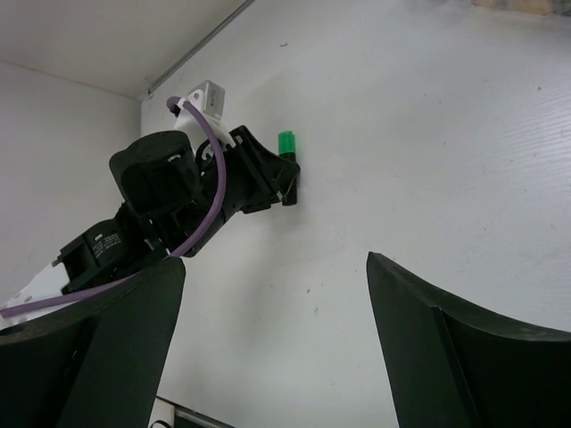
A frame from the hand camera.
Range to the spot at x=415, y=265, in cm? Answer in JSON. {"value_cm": 36.4}
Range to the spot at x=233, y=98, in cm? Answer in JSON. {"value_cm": 61.9}
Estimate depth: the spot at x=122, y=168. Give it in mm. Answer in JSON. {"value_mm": 282}
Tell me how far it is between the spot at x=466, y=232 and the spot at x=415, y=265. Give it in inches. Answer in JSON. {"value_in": 2.4}
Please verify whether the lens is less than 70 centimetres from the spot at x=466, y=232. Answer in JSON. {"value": true}
